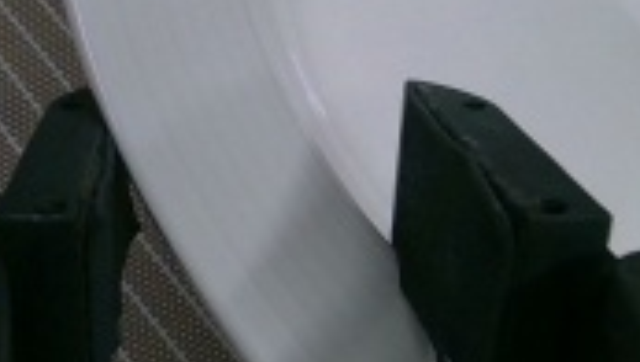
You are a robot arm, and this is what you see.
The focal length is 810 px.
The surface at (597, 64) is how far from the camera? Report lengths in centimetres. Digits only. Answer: 18.6
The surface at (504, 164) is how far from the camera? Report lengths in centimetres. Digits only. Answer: 8.2
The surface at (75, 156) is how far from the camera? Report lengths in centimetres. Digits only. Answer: 8.0
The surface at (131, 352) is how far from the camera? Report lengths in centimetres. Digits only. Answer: 21.1
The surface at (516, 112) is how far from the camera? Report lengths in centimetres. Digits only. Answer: 17.0
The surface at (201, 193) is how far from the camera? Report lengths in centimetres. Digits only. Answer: 8.8
